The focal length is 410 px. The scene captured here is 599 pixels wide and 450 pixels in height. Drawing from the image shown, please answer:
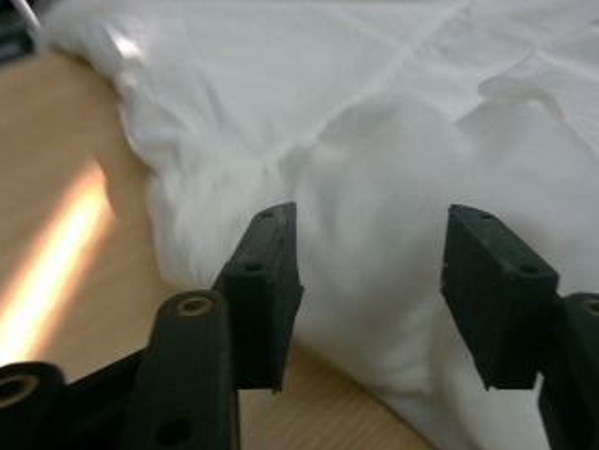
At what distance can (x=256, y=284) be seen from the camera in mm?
78

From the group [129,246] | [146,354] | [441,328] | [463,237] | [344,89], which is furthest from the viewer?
[344,89]

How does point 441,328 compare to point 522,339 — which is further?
point 441,328

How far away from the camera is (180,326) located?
0.069 meters

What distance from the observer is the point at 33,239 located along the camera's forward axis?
26.5 centimetres

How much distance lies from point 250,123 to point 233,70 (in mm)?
76

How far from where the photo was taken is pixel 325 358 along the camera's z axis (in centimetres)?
19.6

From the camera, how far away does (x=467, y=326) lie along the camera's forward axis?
0.291 ft

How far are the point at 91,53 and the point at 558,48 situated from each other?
41.3 cm

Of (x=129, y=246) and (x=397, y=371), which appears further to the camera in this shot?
(x=129, y=246)

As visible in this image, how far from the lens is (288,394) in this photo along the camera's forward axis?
0.631 ft

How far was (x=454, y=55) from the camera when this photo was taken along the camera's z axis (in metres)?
0.340

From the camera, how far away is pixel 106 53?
376 millimetres

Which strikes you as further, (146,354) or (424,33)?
(424,33)

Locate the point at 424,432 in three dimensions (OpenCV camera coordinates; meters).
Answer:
(0.054, 0.090, 0.174)

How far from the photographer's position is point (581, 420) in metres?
0.057

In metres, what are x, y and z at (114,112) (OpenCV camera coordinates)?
(-0.146, -0.089, 0.337)

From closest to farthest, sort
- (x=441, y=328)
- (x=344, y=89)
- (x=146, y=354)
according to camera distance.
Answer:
(x=146, y=354) < (x=441, y=328) < (x=344, y=89)

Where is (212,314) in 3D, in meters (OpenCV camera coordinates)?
(-0.015, 0.015, 0.071)

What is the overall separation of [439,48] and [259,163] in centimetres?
19.9

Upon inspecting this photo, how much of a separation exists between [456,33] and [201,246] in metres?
0.294

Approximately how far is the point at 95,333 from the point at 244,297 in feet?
0.579
